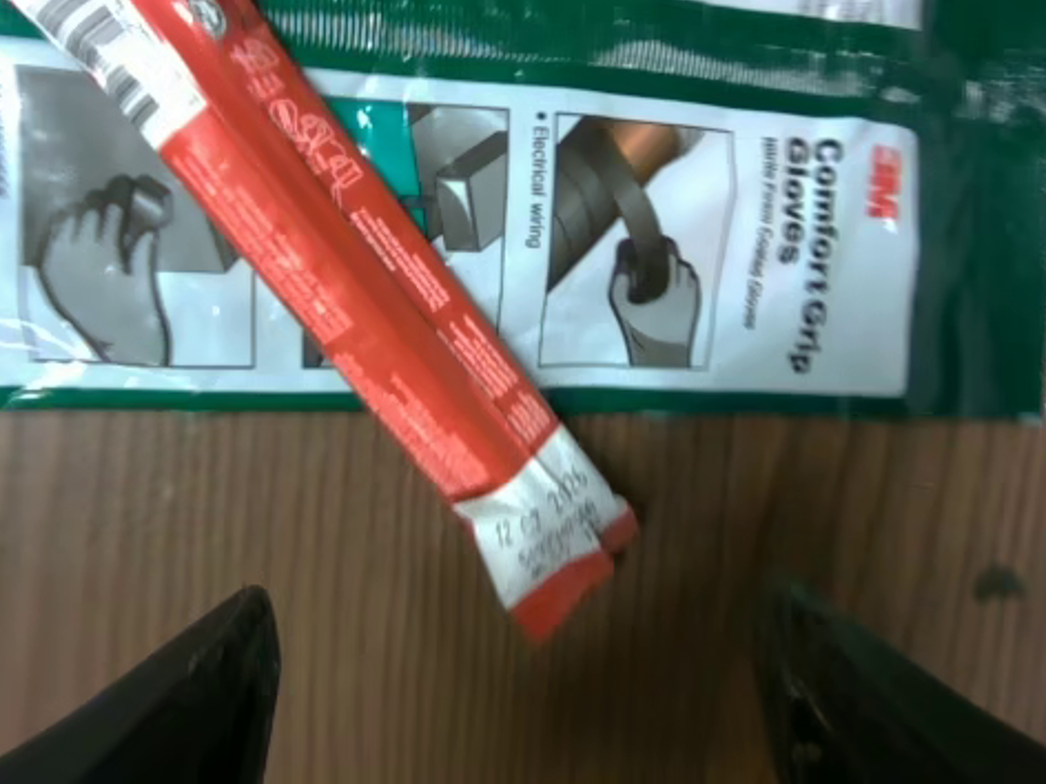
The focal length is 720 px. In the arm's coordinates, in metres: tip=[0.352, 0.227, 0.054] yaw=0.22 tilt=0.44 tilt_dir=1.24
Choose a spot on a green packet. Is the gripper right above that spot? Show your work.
Green packet: pixel (809, 142)
Where the gripper would land: (433, 529)
Error right in the picture: about 0.077 m
Error up in the picture: about 0.083 m
Picture right, in the arm's axes = (cos(yaw), sin(yaw)) = (cos(0.22), sin(0.22)) = (0.976, 0.218)
Picture up, in the arm's axes = (-sin(yaw), cos(yaw)) = (-0.218, 0.976)
Move = error right * picture right + error up * picture up = 0.077 * (0.976, 0.218) + 0.083 * (-0.218, 0.976) = (0.057, 0.098) m
Target = tip + move = (0.352, 0.227) + (0.057, 0.098) = (0.409, 0.325) m
Length of the move = sqrt(0.057^2 + 0.098^2) = 0.113 m
Lined up (within 0.02 m)? 0.113 >= 0.02, so no
